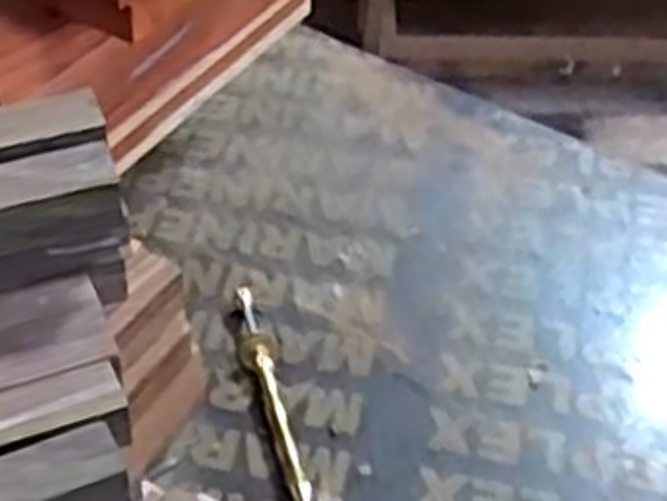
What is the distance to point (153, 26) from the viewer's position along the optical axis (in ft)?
2.57

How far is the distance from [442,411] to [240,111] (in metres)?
0.33

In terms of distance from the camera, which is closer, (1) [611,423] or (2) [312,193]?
(1) [611,423]

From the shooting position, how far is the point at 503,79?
203.6 cm

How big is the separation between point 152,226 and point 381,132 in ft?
0.66

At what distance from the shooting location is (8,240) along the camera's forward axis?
1.808 ft

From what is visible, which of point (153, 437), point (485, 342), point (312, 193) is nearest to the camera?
point (153, 437)

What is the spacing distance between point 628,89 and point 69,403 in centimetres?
169.1

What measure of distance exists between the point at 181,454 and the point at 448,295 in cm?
22.3

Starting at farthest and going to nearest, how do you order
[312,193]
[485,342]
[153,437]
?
[312,193] → [485,342] → [153,437]

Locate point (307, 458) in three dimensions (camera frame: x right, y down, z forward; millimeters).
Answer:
(-16, 127, 735)

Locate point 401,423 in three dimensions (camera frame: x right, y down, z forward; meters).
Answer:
(0.042, 0.109, 0.762)

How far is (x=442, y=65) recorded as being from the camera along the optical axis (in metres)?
1.94

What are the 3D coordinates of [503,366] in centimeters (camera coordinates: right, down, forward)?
(10.8, 7.6, 79.6)

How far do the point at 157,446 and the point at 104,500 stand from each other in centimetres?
20.2

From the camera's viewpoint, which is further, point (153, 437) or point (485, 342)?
point (485, 342)

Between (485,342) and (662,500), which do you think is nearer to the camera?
(662,500)

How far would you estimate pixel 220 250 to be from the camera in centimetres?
85.9

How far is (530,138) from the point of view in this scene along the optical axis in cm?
95.3

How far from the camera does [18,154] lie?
57.5cm

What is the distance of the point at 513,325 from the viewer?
0.82m

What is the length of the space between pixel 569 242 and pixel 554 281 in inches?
1.49

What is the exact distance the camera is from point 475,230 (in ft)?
2.90
